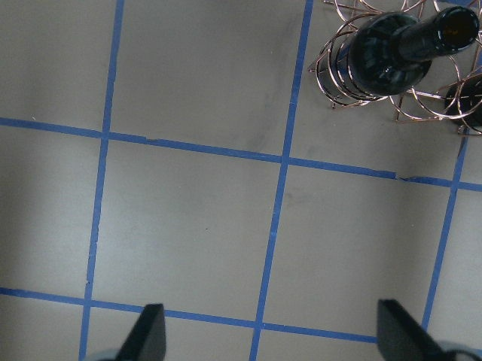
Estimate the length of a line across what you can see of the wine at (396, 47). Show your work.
Real size ≈ 6.8 cm
Endpoints: (374, 16), (420, 80)
Size in pixels = √((420 − 374)² + (80 − 16)²) = 79 px
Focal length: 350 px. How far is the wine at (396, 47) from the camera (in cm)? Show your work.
Depth = focal length × real size / size in pixels = 350 × 6.8 / 79 = 30.1 cm
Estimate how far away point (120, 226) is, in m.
0.480
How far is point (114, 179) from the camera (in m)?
0.473
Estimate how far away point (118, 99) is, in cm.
46.2
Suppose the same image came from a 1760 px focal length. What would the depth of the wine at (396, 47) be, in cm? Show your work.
Depth = focal length × real size / size in pixels = 1760 × 6.8 / 79 = 151.5 cm
